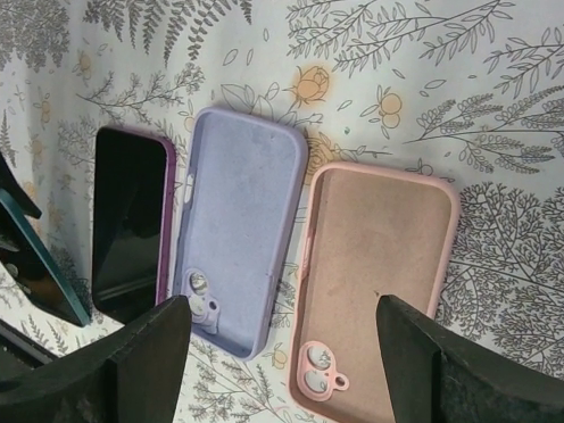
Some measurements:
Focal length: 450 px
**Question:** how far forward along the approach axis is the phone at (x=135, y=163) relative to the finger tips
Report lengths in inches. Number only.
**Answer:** 6.3

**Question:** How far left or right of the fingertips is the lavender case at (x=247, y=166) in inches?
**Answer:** 0.8 to the left

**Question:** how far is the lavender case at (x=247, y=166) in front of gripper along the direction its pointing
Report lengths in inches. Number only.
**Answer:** 5.0

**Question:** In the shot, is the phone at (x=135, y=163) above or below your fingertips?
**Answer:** above

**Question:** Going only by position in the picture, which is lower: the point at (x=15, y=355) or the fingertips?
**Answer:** the point at (x=15, y=355)

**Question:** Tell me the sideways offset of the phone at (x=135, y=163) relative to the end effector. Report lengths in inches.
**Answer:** 3.9 to the left

